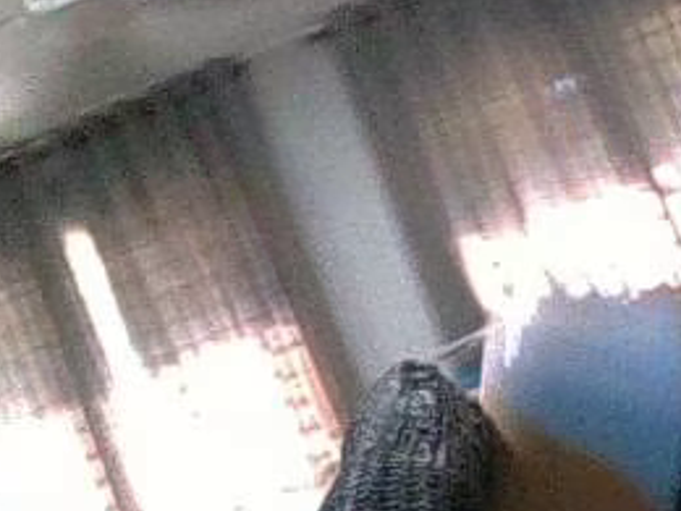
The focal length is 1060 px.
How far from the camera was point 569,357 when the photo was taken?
9.0 cm

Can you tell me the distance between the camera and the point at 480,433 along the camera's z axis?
88 millimetres

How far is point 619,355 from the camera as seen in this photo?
8.9 cm

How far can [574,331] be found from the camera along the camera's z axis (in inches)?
3.61

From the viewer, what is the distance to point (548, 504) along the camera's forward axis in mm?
89

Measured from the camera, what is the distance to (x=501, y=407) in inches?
3.61
